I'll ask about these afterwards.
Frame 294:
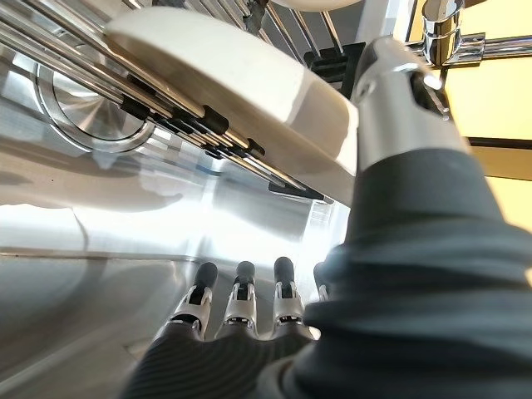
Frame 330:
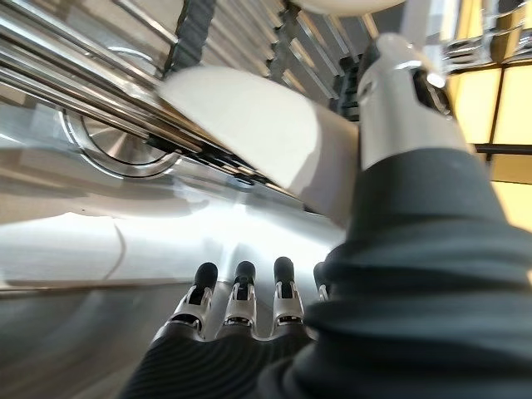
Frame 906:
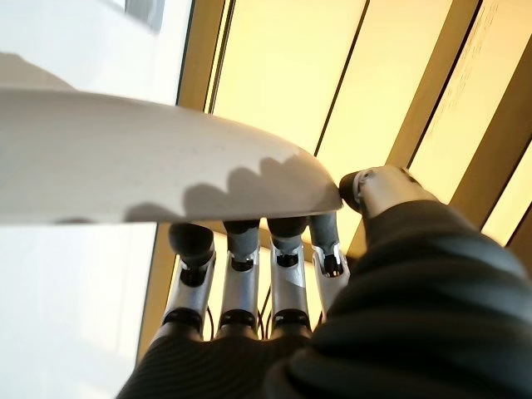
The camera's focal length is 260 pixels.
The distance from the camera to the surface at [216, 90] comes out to 49.9cm.
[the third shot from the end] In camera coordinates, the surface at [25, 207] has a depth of 27.1cm.
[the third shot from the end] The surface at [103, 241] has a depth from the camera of 33.7cm.
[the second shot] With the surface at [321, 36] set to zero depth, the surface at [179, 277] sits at 7.2cm.
